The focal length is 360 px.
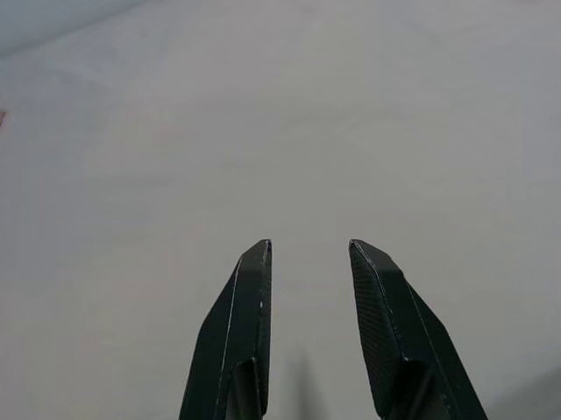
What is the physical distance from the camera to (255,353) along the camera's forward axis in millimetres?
65

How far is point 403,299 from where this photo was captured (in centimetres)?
7.6

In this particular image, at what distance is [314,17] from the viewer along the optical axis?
517mm

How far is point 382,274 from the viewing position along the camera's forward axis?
0.267 ft

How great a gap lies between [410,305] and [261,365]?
1.30 inches

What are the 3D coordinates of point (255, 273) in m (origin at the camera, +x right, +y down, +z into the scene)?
(-0.006, 0.016, 0.082)

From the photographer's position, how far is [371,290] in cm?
8.2

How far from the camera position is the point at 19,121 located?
0.490m

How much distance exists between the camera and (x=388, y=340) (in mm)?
71

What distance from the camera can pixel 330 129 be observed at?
1.156ft

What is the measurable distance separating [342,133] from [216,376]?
0.310 metres

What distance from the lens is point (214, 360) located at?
0.064 metres

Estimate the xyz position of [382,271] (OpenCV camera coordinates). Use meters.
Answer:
(0.024, 0.015, 0.082)

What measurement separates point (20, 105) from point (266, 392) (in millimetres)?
614

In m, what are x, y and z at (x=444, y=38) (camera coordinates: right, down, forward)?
(0.196, -0.200, 0.422)
